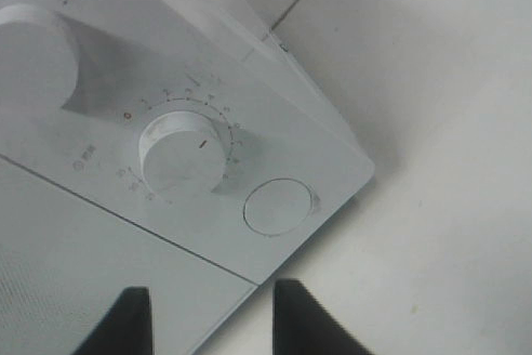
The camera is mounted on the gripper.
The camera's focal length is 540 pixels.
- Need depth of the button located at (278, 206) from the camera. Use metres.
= 0.269
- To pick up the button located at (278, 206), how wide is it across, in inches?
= 1.3
